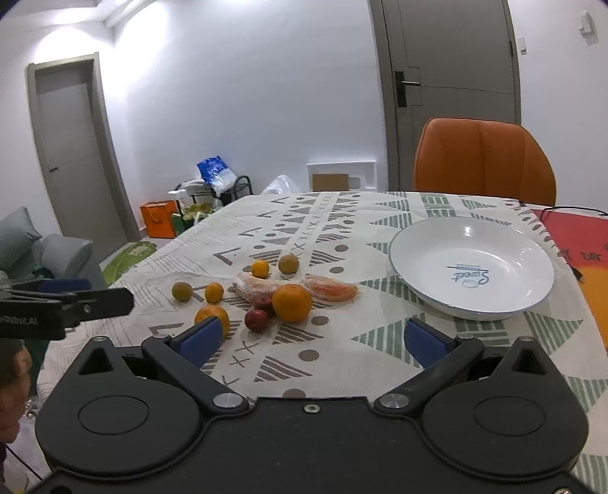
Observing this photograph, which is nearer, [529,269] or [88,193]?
[529,269]

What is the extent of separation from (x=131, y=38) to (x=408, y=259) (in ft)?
9.64

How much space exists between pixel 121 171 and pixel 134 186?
22.1 cm

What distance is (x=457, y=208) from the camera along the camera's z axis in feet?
1.52

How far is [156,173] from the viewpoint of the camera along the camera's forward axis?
2278 mm

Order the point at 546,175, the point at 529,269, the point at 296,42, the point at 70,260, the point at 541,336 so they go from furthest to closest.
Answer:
the point at 296,42 → the point at 70,260 → the point at 546,175 → the point at 529,269 → the point at 541,336

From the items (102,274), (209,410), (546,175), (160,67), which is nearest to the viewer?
(209,410)

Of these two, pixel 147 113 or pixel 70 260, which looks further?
pixel 147 113

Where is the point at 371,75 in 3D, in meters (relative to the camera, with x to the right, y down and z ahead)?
(0.353, -1.045, 1.433)

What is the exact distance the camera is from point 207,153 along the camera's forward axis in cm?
202.7

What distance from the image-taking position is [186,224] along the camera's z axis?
84.59 inches

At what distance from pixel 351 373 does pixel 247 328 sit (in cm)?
12.3

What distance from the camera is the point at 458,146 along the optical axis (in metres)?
0.70

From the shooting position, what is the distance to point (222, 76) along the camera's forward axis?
168.0 centimetres

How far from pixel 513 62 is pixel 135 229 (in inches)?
133.90

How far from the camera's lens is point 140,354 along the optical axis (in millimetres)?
76

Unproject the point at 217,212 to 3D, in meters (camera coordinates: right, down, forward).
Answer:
(-0.221, -0.090, 0.637)

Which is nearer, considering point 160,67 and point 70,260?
point 70,260

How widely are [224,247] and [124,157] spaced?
8.526ft

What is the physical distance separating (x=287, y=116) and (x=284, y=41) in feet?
1.75

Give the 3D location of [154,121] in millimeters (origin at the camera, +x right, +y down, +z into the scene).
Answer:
(-1373, -1131, 2014)

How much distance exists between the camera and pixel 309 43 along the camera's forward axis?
1422mm

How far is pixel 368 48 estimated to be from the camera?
1.35 meters
